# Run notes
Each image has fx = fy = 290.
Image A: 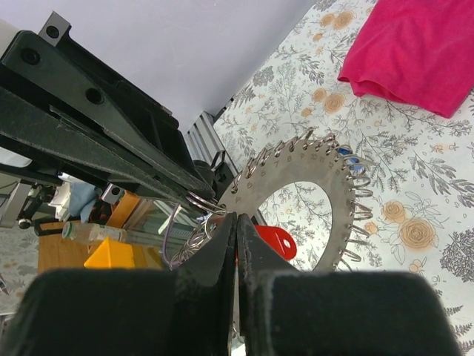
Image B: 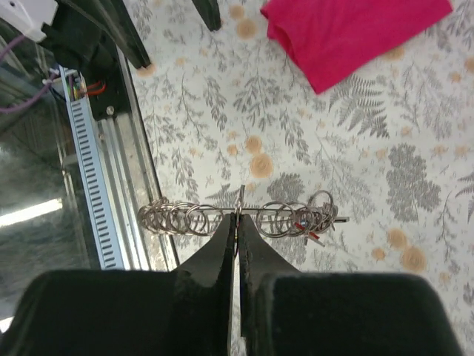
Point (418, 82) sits 50.2 cm from the camera.
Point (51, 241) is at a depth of 51.0 cm.
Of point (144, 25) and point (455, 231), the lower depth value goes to point (455, 231).
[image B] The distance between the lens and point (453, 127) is 48.7 cm.
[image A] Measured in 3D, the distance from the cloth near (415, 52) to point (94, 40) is 59.1 cm.
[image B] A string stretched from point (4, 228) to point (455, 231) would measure 77.8 cm.
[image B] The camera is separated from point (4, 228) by 52.0 cm.
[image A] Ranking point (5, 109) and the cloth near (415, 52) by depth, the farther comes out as the cloth near (415, 52).
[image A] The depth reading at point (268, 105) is 63.1 cm.
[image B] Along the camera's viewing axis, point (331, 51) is 49.5 cm out.
